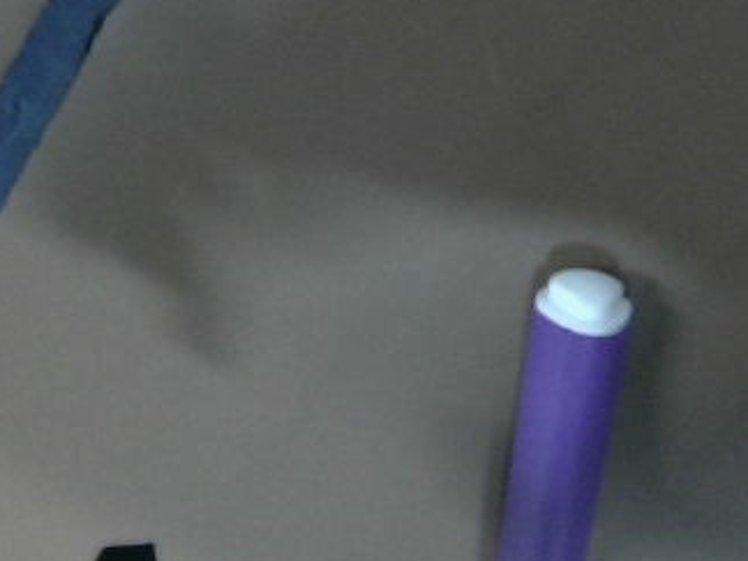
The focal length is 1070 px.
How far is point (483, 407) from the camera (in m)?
0.186
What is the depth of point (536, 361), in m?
0.176
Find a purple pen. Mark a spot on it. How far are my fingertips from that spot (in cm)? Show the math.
Where the fingertips would meet: at (489, 556), depth: about 16.0 cm
Purple pen: at (582, 312), depth: about 16.9 cm
Ahead = object depth - fingertip depth = 16.9 - 16.0 = 0.9 cm
Right of the fingertips: about 1.5 cm
Down from the fingertips: about -3.5 cm
Total distance = sqrt(ahead^2 + right^2 + down^2) = sqrt(0.9^2 + 1.5^2 + (-3.5)^2) = 3.9 cm
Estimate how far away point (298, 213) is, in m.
0.178
